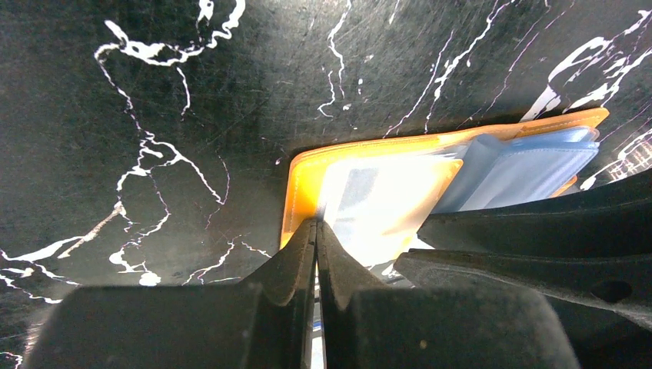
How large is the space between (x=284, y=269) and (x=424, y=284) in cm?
8.8

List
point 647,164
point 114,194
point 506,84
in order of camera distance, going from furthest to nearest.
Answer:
point 647,164 → point 506,84 → point 114,194

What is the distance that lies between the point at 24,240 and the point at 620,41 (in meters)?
0.214

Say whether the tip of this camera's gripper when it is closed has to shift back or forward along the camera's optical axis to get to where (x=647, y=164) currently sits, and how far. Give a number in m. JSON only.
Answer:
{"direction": "forward", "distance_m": 0.120}

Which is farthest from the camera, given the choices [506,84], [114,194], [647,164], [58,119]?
[647,164]

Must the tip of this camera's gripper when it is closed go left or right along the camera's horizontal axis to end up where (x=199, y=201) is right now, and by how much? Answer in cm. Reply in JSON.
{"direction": "left", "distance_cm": 3.9}

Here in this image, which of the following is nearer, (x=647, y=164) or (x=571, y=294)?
(x=571, y=294)

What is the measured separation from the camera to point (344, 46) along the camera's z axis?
3.30 inches

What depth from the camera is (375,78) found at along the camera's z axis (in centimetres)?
9.6

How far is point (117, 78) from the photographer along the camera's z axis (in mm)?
71

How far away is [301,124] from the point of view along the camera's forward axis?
0.331 feet

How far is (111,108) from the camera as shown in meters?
0.076

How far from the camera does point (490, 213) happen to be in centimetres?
15.2

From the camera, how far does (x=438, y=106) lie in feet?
0.381

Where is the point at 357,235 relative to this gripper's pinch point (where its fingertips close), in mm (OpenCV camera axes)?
(20, 6, 13)

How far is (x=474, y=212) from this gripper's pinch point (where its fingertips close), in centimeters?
7.7

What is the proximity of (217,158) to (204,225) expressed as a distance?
0.038m

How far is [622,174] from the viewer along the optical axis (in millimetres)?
268

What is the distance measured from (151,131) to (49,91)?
0.022m

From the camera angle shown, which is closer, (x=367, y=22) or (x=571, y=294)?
(x=367, y=22)

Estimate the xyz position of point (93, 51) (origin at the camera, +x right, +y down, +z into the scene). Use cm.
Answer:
(-4.5, -2.7, 6.5)

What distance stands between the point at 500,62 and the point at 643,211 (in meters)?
0.075

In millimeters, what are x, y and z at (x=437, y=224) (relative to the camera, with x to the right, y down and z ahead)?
(60, 18, 168)

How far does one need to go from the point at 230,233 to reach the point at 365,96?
79mm

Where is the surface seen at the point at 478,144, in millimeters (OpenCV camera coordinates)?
(64, -17, 133)

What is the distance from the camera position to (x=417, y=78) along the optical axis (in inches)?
4.01
